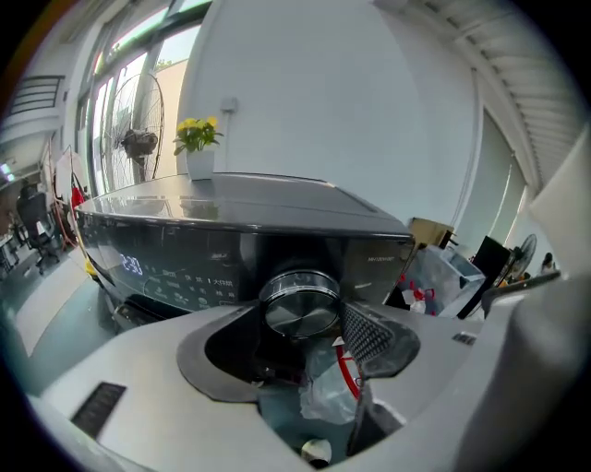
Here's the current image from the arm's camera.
the surface at (413, 268)/the dial at (300, 309) farther from lens ... the surface at (413, 268)
depth reading for the surface at (357, 175) ... 30.9 inches
camera range to the surface at (315, 223) ... 3.9 inches
the surface at (279, 208) z-depth ... 4.7 inches
the surface at (418, 163) camera range ... 28.4 inches
